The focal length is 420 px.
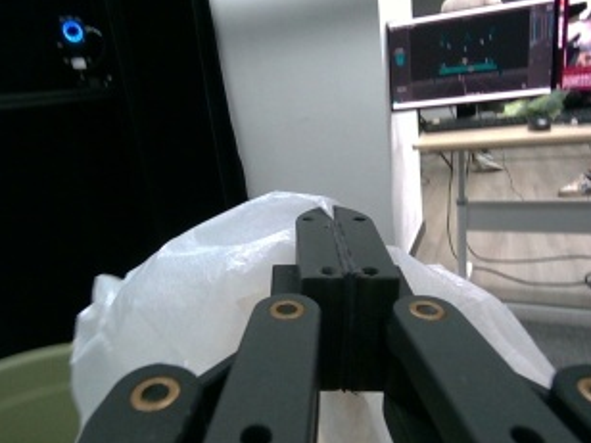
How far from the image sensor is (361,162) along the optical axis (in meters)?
1.827

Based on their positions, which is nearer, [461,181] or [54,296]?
[54,296]

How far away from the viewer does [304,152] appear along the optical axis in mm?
1898

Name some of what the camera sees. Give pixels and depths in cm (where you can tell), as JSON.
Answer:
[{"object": "white bag", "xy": [206, 284]}, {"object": "desk", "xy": [561, 135], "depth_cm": 126.4}]

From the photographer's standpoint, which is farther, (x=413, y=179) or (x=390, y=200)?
(x=413, y=179)

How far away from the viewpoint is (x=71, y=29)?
4.405ft

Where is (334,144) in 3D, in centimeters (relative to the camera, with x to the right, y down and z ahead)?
(17.4, -33.8, 183.7)

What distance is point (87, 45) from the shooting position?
54.65 inches

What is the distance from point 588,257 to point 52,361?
7.431ft

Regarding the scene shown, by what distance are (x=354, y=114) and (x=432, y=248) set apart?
0.932 meters

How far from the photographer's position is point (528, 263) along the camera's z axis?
1.991 metres

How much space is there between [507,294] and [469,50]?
3.334 ft

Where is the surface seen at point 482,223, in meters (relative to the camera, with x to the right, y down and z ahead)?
(0.802, 0.008, 1.786)

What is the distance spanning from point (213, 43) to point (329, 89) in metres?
0.526

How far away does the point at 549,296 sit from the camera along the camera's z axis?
1.716 m

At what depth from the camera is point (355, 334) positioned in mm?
80

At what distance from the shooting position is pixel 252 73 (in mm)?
1850
